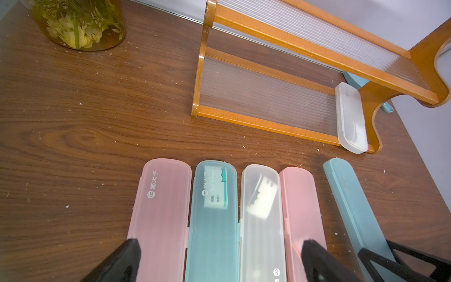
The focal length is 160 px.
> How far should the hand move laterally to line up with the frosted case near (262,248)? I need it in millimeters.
The TCP must translate sideways to align with the frosted case near (262,248), by 57 millimeters to the right.
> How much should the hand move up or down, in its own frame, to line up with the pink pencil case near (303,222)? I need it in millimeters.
The up/down move of the end effector in its own frame that lines it up with the pink pencil case near (303,222) is 143 millimeters down.
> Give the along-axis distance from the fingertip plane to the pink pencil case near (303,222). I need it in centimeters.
The pink pencil case near (303,222) lies ahead of the gripper tips, along the gripper axis, by 13.8 centimeters.
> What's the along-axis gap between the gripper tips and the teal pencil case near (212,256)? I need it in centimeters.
The forward offset of the teal pencil case near (212,256) from the gripper's fingertips along the gripper's pointing direction is 7.5 centimeters.
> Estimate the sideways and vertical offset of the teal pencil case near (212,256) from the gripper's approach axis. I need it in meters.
To line the gripper up with the teal pencil case near (212,256) in its own frame, it should move 0.019 meters to the left and 0.134 meters down.
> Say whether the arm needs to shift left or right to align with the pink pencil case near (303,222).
For alignment with the pink pencil case near (303,222), the direction of travel is right.
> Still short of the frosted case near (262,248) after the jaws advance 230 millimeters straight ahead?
No
